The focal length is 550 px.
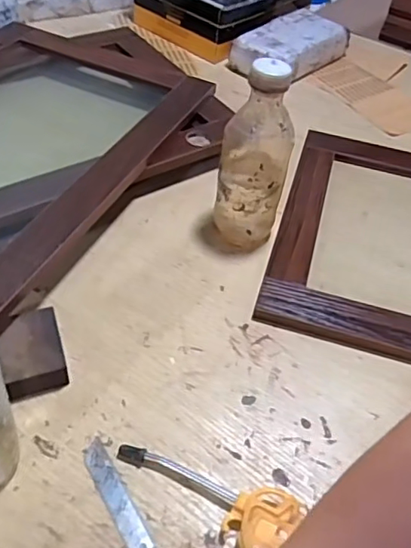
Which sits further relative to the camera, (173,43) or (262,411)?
(173,43)

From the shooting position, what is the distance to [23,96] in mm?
767

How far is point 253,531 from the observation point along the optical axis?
0.42 metres

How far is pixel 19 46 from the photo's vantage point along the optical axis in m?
0.80

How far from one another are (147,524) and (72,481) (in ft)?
0.22

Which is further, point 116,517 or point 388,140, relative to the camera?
point 388,140

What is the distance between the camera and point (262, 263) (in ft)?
1.99

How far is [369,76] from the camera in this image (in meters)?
0.95

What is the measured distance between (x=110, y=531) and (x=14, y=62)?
642mm

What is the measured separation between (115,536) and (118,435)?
0.238ft

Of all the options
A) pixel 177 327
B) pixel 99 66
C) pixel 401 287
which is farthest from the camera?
pixel 99 66

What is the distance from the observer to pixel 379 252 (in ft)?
2.10

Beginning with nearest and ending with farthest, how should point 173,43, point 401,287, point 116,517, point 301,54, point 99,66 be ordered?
1. point 116,517
2. point 401,287
3. point 99,66
4. point 301,54
5. point 173,43

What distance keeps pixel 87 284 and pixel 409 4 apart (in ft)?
2.77

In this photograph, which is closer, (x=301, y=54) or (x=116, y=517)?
(x=116, y=517)

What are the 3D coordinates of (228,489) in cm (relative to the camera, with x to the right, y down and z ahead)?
(1.8, 16.5, 45.2)

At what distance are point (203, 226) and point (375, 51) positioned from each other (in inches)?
24.70

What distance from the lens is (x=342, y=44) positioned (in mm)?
950

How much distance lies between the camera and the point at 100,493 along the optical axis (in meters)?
0.45

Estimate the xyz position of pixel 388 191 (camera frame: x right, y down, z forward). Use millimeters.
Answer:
(244, -110, 716)

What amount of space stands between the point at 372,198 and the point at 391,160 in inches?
3.56

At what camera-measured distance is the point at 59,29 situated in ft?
3.25

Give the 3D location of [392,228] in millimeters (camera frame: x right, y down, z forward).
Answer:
(232, -57, 671)
